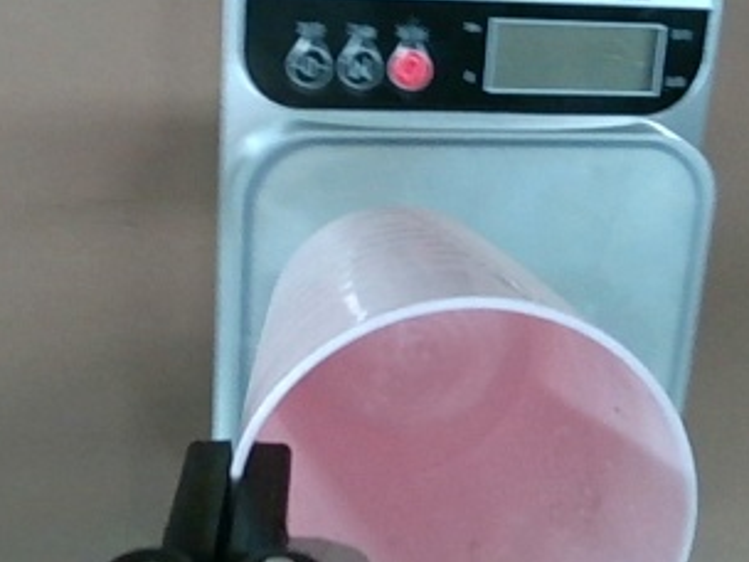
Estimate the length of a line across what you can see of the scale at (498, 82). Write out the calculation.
Real span ≈ 14.3 cm
Edges: (221, 181), (714, 191)
Apparent span = sqrt((714 - 221)^2 + (191 - 181)^2) = 493 px
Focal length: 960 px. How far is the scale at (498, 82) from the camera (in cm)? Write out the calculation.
Distance from the camera = focal length * real span / apparent span = 960 * 14.3 / 493 = 27.8 cm
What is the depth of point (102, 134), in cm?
28.0
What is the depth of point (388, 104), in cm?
26.8
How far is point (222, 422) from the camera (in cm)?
28.1
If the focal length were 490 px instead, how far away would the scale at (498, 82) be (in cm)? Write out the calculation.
Distance from the camera = focal length * real span / apparent span = 490 * 14.3 / 493 = 14.2 cm
